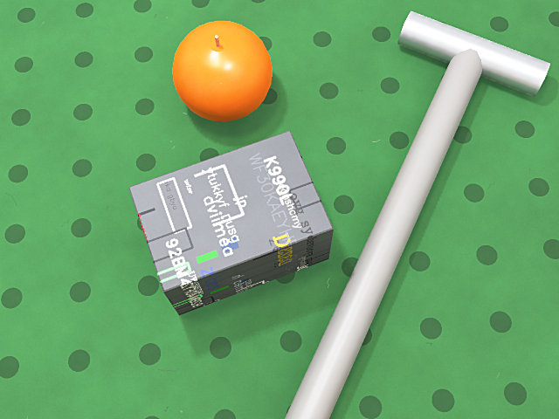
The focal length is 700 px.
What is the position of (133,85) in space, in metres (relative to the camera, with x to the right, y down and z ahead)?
(-0.113, -0.096, 0.542)

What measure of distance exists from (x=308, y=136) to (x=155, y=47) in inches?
5.67

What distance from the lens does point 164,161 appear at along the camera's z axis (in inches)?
20.39

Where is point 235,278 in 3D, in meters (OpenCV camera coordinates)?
(-0.028, 0.044, 0.445)

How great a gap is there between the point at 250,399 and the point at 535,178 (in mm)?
257

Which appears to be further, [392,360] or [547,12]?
[547,12]

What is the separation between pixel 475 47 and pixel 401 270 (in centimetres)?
17.6

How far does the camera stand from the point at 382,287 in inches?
18.07

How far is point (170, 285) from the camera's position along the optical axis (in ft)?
1.37

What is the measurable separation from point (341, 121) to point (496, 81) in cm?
12.1

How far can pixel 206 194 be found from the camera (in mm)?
439

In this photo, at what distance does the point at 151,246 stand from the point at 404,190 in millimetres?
175

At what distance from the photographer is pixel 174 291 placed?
0.42m

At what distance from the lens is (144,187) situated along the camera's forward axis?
0.44 meters

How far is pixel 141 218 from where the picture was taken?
0.43 meters

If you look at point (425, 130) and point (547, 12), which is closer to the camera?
point (425, 130)

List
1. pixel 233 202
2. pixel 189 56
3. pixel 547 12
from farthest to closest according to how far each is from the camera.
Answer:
pixel 547 12
pixel 189 56
pixel 233 202

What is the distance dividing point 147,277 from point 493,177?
0.848 feet

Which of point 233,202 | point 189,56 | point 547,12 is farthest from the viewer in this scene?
point 547,12

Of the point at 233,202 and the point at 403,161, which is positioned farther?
the point at 403,161

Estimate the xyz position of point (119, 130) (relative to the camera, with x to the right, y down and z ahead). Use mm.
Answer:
(-121, -60, 528)

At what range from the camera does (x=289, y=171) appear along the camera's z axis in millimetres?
443

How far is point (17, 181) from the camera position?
1.688ft
